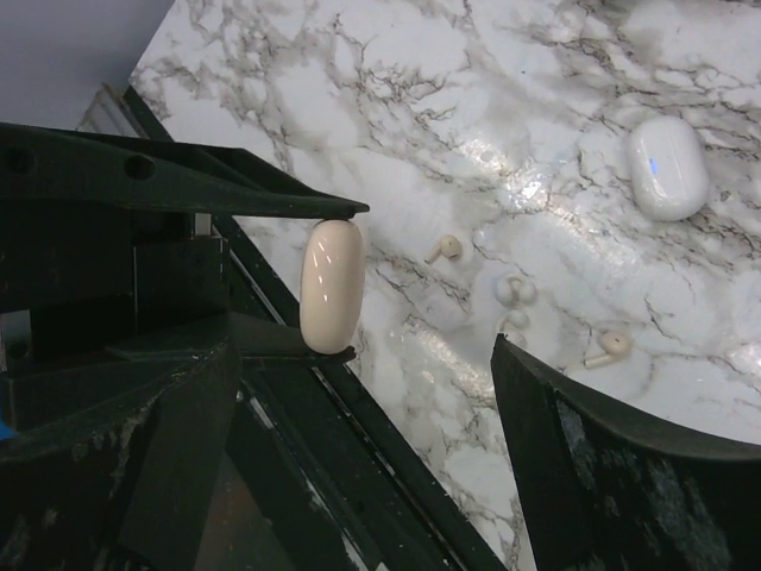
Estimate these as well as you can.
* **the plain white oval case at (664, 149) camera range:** 28.5 centimetres
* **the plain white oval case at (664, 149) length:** 6.7 centimetres
